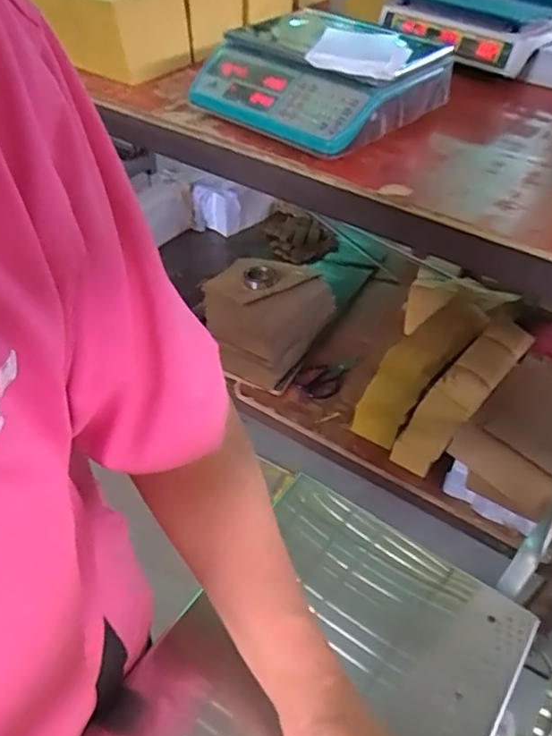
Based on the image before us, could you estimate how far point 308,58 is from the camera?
2.633 ft

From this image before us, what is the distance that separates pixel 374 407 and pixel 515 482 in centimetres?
29.1

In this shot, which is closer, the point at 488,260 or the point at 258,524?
the point at 258,524

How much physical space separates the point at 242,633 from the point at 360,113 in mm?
670

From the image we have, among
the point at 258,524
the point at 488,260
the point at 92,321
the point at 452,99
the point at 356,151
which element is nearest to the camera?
the point at 92,321

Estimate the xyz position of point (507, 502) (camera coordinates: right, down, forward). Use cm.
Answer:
(37.2, 21.7, 90.7)

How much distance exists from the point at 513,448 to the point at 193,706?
0.59 meters

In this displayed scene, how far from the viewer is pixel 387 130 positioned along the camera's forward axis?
2.758ft

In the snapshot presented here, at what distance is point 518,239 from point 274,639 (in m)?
0.58

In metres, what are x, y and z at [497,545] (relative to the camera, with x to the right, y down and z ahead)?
(0.395, 0.319, 1.002)

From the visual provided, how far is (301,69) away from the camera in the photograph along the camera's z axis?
2.674ft

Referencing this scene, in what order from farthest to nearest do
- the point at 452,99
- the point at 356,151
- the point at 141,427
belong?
the point at 452,99 > the point at 356,151 > the point at 141,427

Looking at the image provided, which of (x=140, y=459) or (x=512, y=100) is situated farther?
(x=512, y=100)

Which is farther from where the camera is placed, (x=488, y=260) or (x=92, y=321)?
(x=488, y=260)

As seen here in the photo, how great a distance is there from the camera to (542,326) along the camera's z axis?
109.2cm

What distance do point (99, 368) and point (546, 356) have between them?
3.198 feet

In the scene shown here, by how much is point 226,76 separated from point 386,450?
27.65 inches

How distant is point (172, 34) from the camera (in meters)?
1.05

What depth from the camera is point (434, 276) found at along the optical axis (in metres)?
1.31

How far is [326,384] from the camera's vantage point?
48.28 inches

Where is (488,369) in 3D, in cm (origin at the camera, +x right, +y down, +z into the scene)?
(38.1, 0.5, 101.8)

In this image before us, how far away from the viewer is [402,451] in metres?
1.05

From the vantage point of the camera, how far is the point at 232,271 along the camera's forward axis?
1261 mm
